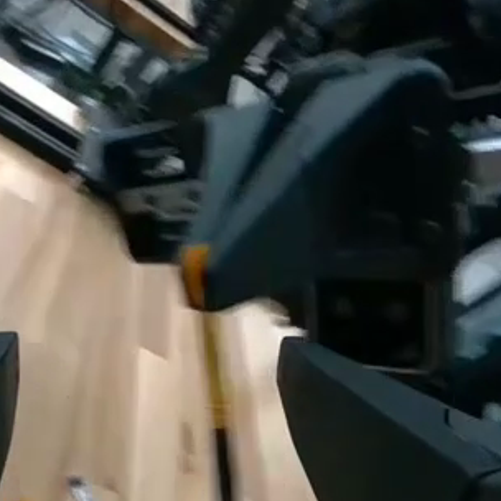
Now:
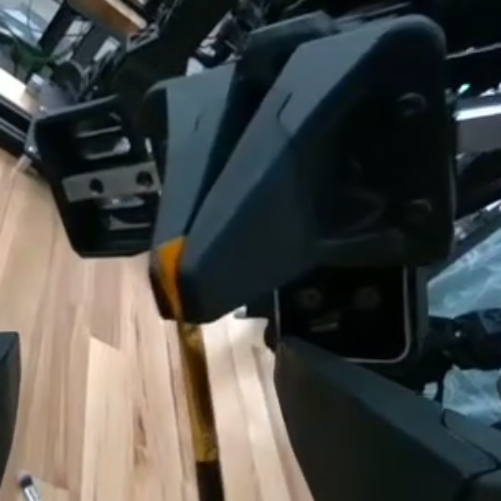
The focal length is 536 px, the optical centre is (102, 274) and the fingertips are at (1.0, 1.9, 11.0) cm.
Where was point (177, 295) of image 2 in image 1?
[201, 291]
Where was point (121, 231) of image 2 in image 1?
[170, 242]
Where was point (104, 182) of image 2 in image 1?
[158, 197]
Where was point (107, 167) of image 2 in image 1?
[161, 183]
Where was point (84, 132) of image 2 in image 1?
[141, 151]
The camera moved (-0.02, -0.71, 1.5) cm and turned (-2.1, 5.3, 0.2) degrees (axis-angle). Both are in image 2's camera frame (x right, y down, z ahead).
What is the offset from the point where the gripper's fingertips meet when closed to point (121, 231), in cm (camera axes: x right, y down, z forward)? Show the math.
In image 1: (170, 242)
Lens distortion: small
Corrected for the turn = (170, 242) rotated by (2.1, -5.3, -0.2) degrees = (120, 222)
Disparity in y = 222 - 231 = -9 px, too small to triangulate
Estimated depth ≈ 20.9 cm
Right of the camera = (x - centre x) × depth / focal length = (121 - 102) × 20.9 / 536 = 0.7 cm
Down from the camera = (y - centre y) × depth / focal length = (231 - 274) × 20.9 / 536 = -1.7 cm
From the fingertips = (right, down, depth) - fingertips = (0.7, -1.7, 20.9) - (1.0, 1.9, 11.0) = (-0.3, -3.6, 9.9) cm
Between the fingers? no
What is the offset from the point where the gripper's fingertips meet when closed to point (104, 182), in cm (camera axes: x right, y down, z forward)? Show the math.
In image 1: (158, 197)
Lens distortion: small
Corrected for the turn = (158, 197) rotated by (2.1, -5.3, -0.2) degrees = (108, 177)
Disparity in y = 177 - 182 = -5 px, too small to triangulate
Estimated depth ≈ 18.8 cm
Right of the camera = (x - centre x) × depth / focal length = (104 - 102) × 18.8 / 536 = 0.1 cm
Down from the camera = (y - centre y) × depth / focal length = (182 - 274) × 18.8 / 536 = -3.2 cm
From the fingertips = (right, down, depth) - fingertips = (0.1, -3.2, 18.8) - (1.0, 1.9, 11.0) = (-0.9, -5.1, 7.8) cm
Between the fingers? no
